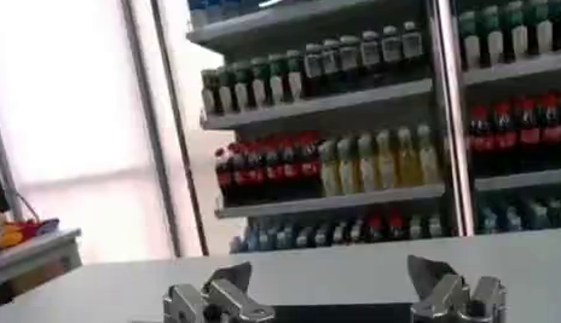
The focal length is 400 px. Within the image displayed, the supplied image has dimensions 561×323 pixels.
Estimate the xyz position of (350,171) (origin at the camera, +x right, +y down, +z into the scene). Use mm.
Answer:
(258, 37, 1463)

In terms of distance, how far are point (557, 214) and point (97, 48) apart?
250.1cm

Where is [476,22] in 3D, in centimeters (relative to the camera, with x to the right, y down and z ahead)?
(65.8, -46.5, 130.2)

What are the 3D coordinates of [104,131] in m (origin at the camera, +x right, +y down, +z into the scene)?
(-1.067, -0.179, 2.576)

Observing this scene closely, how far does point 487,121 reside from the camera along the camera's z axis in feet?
4.26

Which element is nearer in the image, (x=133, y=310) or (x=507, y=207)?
(x=133, y=310)

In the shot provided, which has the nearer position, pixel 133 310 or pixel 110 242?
pixel 133 310

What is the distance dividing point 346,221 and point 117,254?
1726 millimetres

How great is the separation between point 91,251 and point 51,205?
16.14 inches

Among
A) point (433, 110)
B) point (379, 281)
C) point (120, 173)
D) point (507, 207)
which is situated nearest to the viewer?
point (379, 281)

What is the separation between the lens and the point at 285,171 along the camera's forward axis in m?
1.54

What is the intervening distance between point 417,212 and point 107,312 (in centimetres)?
122.7

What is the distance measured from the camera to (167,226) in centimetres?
250.3

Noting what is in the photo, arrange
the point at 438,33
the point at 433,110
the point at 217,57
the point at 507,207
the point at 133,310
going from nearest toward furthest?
the point at 133,310
the point at 438,33
the point at 507,207
the point at 433,110
the point at 217,57

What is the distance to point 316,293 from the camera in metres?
0.54

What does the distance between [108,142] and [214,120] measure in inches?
48.48

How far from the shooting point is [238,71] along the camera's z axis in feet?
5.33

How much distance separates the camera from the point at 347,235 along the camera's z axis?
1.50 meters

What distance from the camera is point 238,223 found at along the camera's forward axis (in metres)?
2.30

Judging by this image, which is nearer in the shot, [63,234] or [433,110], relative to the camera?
[63,234]

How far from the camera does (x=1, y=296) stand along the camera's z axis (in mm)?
2241

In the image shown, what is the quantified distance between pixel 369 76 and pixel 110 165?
5.945 ft

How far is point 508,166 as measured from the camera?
129.1 centimetres
